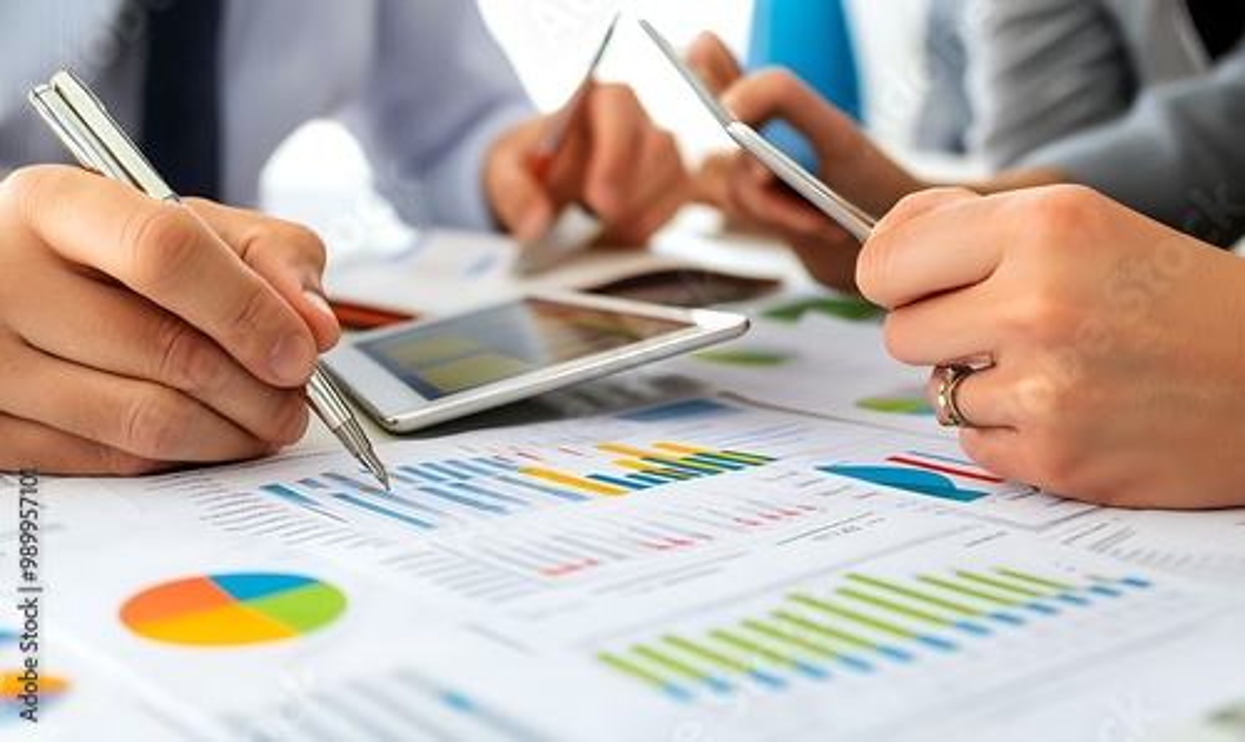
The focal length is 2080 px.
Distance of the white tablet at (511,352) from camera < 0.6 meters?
no
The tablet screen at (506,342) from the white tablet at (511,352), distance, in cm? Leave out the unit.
2.1
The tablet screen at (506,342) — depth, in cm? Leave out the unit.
87.7
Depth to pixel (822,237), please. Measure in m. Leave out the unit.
1.057
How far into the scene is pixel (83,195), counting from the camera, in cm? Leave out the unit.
72.6
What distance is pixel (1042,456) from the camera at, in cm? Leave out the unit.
70.5
